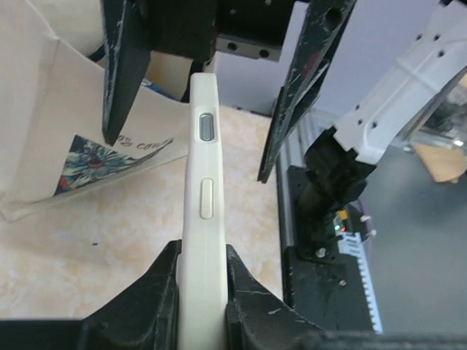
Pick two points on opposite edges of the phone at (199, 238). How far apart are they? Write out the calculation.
Actual size ~ 1.2 cm
Edge pixels: (182, 238), (224, 238)
Apparent size = 224 - 182 = 42 px
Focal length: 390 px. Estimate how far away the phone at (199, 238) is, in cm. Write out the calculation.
Depth = focal length * actual size / apparent size = 390 * 1.2 / 42 = 11.1 cm
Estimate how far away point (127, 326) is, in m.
0.073
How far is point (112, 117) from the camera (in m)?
0.204
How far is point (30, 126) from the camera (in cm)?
41.0
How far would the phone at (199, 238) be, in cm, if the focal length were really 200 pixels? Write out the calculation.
Depth = focal length * actual size / apparent size = 200 * 1.2 / 42 = 5.7 cm
